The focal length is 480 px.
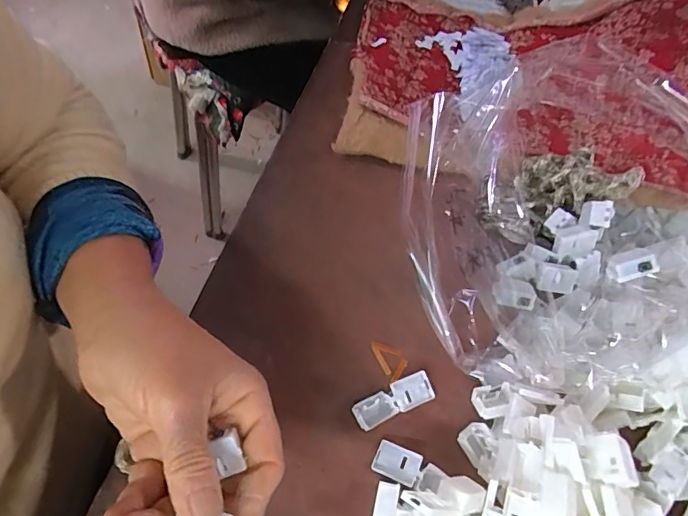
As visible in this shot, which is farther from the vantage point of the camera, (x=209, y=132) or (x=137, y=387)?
(x=209, y=132)

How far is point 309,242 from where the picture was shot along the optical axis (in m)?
0.377

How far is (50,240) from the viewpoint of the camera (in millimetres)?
267

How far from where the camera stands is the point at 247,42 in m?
0.685

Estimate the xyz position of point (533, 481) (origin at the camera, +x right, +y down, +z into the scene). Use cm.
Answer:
(10.3, 12.2, 27.0)

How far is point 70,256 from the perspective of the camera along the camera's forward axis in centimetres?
26.3

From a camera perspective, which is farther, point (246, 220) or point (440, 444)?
point (246, 220)

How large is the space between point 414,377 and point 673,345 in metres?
0.158

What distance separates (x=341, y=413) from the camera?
315 millimetres

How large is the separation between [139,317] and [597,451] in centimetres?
25.4

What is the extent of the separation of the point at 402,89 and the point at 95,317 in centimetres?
34.9

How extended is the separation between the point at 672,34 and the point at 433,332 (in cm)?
34.8

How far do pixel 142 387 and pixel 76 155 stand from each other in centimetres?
18.5

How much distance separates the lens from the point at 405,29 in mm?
511

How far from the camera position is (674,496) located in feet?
1.034

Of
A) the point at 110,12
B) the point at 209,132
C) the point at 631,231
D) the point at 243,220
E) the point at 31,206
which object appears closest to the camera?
the point at 31,206

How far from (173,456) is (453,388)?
19.2 cm

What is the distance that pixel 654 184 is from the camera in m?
0.399

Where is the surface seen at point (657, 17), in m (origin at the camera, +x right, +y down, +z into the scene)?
(0.284, -0.218, 0.453)

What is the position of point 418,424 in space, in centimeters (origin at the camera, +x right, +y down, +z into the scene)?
(4.9, 11.0, 32.1)

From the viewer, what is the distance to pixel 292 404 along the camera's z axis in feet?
1.034

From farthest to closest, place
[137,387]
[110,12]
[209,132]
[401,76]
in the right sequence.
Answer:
[110,12] > [209,132] > [401,76] > [137,387]

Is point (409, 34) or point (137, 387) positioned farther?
point (409, 34)
